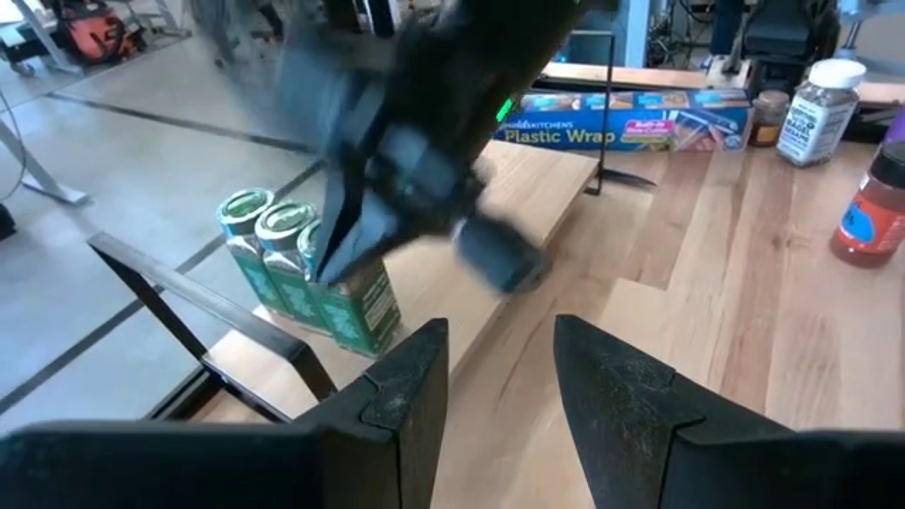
The width across the white-lidded jar at x=825, y=103 works out to 6 cm.
